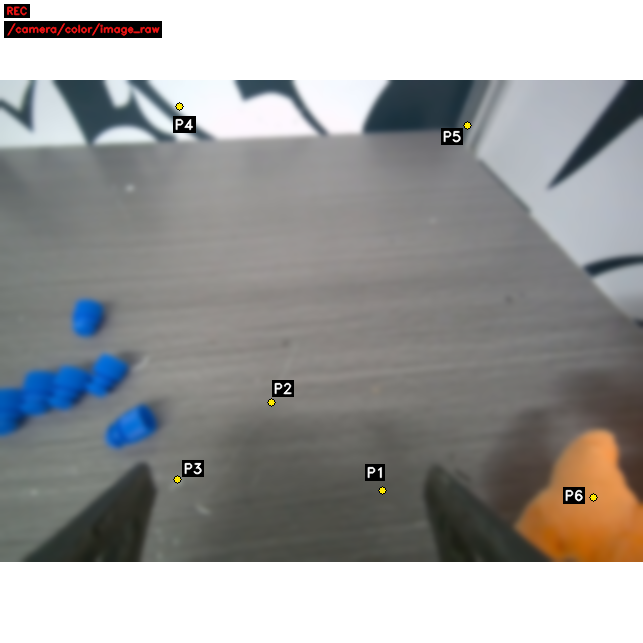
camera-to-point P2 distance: 15.5 cm
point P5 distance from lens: 42.0 cm
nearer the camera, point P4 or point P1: point P1
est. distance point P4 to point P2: 40.8 cm
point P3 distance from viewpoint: 12.7 cm
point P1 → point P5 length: 48.3 cm
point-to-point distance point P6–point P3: 16.9 cm
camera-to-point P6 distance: 10.3 cm
